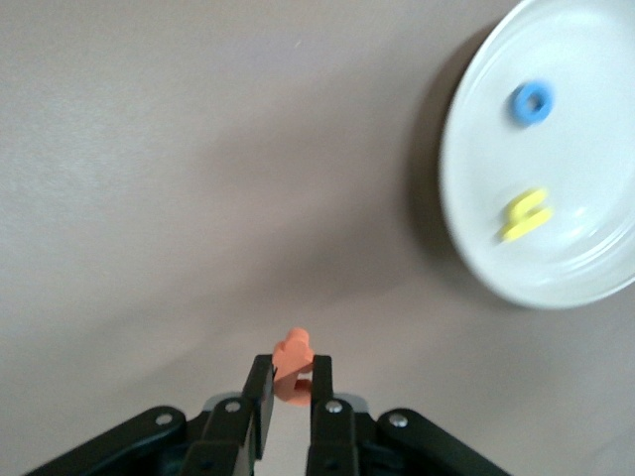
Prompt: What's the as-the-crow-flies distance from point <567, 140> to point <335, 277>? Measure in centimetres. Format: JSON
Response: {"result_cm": 17.5}

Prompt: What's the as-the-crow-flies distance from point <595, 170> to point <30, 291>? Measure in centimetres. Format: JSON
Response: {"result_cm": 35.8}

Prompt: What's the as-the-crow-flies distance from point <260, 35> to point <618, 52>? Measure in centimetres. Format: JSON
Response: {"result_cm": 21.9}

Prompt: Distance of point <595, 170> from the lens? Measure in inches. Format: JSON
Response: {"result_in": 10.1}

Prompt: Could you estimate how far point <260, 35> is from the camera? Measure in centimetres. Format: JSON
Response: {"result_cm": 20.1}

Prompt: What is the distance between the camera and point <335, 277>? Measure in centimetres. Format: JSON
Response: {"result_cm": 24.3}

